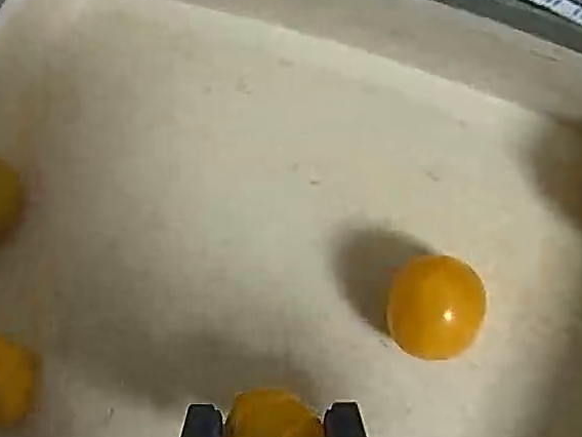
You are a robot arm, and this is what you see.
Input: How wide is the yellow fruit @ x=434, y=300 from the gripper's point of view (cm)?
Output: Somewhere near 2.0 centimetres.
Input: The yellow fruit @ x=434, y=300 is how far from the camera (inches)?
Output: Its depth is about 4.7 inches.
